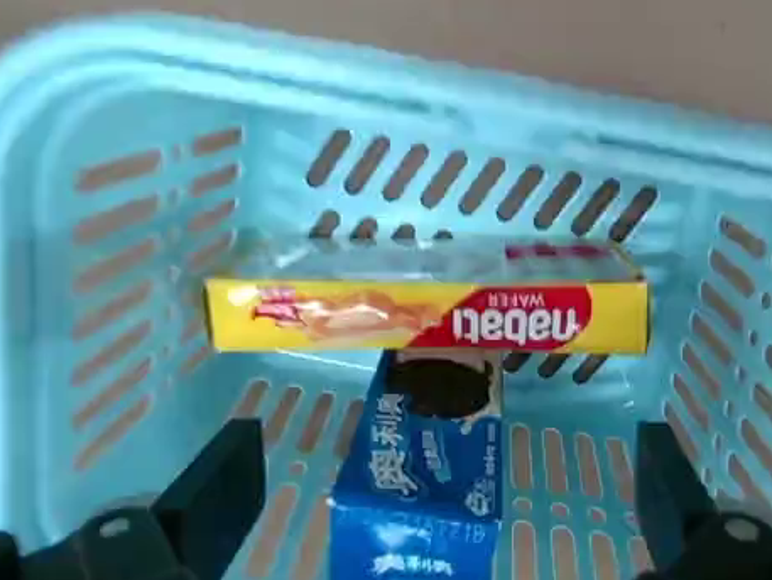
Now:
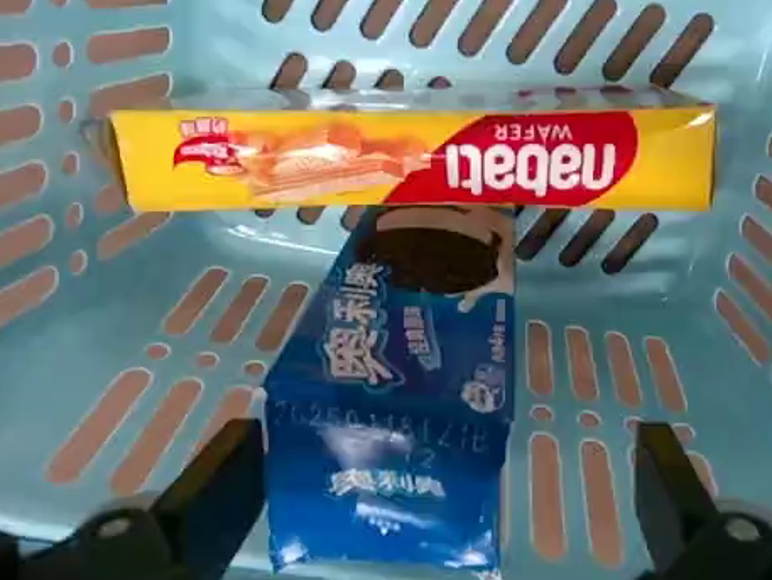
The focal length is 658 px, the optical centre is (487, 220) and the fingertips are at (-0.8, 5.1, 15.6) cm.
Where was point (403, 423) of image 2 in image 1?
[426, 523]
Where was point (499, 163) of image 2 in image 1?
[491, 322]
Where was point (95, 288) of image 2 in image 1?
[176, 403]
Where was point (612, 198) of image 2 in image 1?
[573, 346]
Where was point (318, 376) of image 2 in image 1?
[367, 488]
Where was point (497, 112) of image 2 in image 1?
[489, 284]
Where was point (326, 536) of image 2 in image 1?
out of view
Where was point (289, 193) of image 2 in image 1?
[338, 340]
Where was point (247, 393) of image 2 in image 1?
[293, 489]
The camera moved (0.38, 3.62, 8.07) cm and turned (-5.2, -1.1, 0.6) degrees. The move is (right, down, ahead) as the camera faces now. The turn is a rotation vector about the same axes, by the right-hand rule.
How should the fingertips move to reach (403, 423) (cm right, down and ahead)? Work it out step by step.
Same point in image 1: (426, 523)
Lens distortion: small
Corrected for the turn = (426, 523) rotated by (5.2, 1.1, -0.6) degrees = (443, 453)
Parallax in x = 443 - 403 = 40 px
Pixels from centre = 443 - 487 = -44 px
Depth = (focal length * move right - pixels from centre * move ahead) / parallax = (658 * 0.38 - (-44) * 8.07) / 40 = (250.04 - (-355.08)) / 40 = 605.12 / 40 = 15.1 cm
Right of the camera = (x - centre x) * depth / focal length = (403 - 487) * 15.1 / 658 = -1.9 cm
Down from the camera = (y - centre y) * depth / focal length = (423 - 220) * 15.1 / 658 = 4.7 cm
Offset = (right, down, depth) - fingertips = (-1.9, 4.7, 15.1) - (-0.8, 5.1, 15.6) = (-1.1, -0.4, -0.5) cm
If I closed now, would that point be between the fingertips? yes
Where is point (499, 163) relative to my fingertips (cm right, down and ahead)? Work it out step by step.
Same point in image 1: (491, 322)
Lens distortion: small
Corrected for the turn = (491, 322) rotated by (5.2, 1.1, -0.6) degrees = (504, 261)
Parallax in y = 261 - 163 = 98 px
Pixels from centre = 261 - 220 = 41 px
Depth = (focal length * move down - pixels from centre * move ahead) / parallax = (658 * 3.62 - 41 * 8.07) / 98 = (2381.96 - 330.87) / 98 = 2051.09 / 98 = 20.9 cm
Right of the camera = (x - centre x) * depth / focal length = (499 - 487) * 20.9 / 658 = 0.4 cm
Down from the camera = (y - centre y) * depth / focal length = (163 - 220) * 20.9 / 658 = -1.8 cm
Offset = (right, down, depth) - fingertips = (0.4, -1.8, 20.9) - (-0.8, 5.1, 15.6) = (1.2, -6.9, 5.3) cm
If I closed now, would that point be between the fingertips? no
